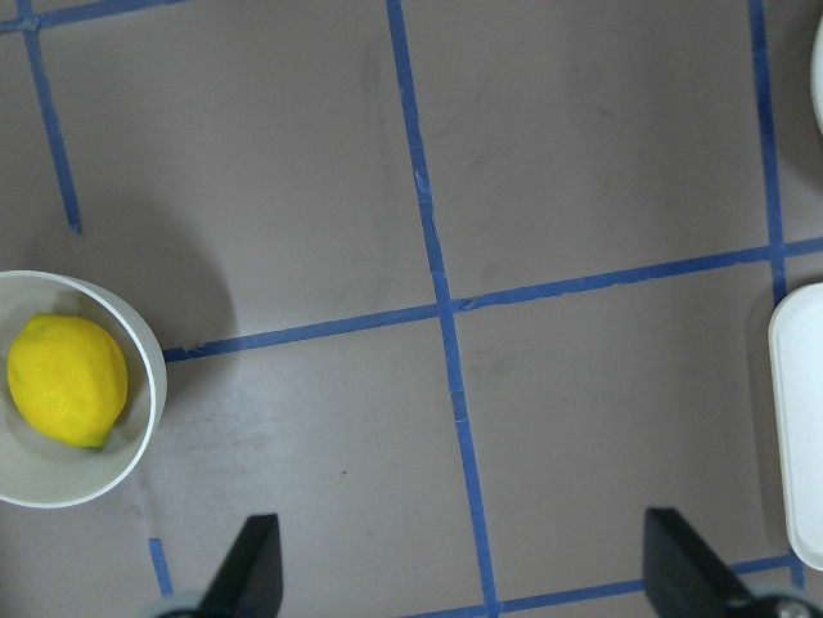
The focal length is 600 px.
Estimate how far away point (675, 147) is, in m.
0.410
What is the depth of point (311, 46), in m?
0.399
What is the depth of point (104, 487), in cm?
37.5
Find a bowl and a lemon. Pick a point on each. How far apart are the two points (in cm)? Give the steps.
Bowl: pixel (77, 487), depth ≈ 38.8 cm
Lemon: pixel (67, 380), depth ≈ 37.7 cm
Offset across the image ≈ 7.1 cm
Depth offset = 38.8 − 37.7 = 1.1 cm
Straight-line distance = √(offset across the image² + depth offset²) = √(7.1² + 1.1²) = 7.2 cm
